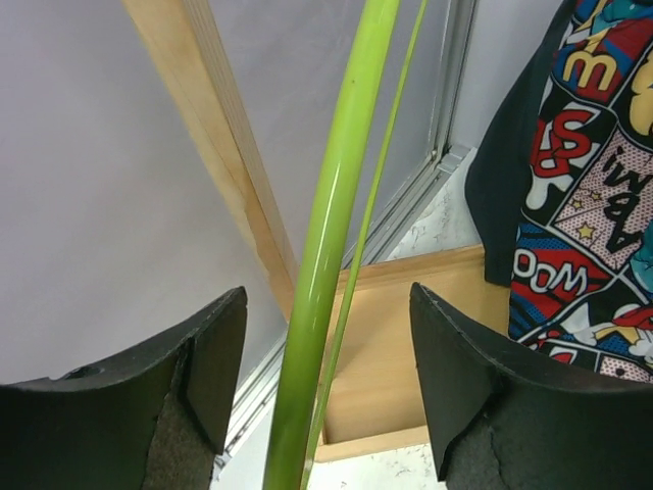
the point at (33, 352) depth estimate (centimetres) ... 28.1
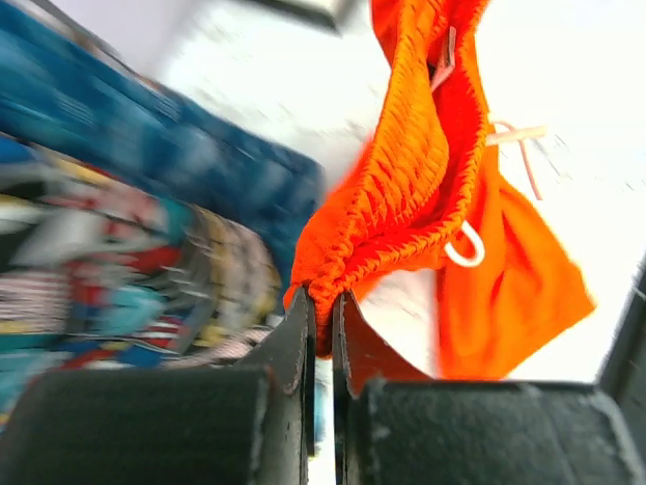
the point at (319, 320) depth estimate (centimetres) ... 11.2
